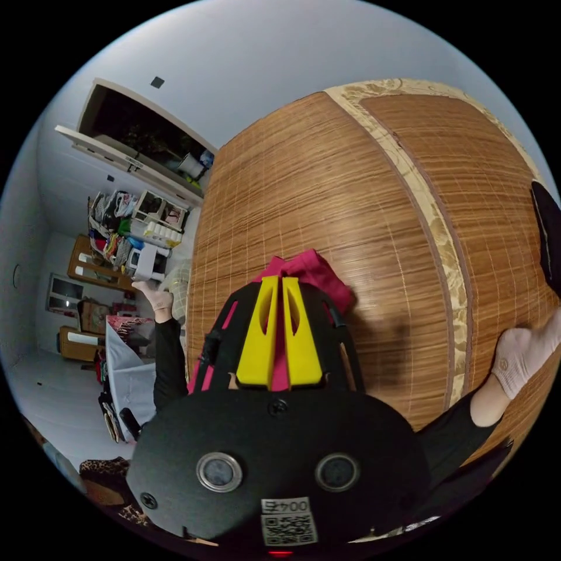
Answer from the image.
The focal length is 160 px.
The estimated depth of the spot at 146,234 from the camera is two hundred fourteen centimetres.
Between the spot at 350,146 and the spot at 421,335, the distance is sixty-two centimetres.
The distance from the camera to the spot at 421,335 is twenty-six centimetres.
By my estimate, the spot at 162,339 is seventy-five centimetres from the camera.
From where the picture was taken, the spot at 220,298 is about sixty centimetres away.
The camera is separated from the spot at 350,146 by forty-two centimetres.
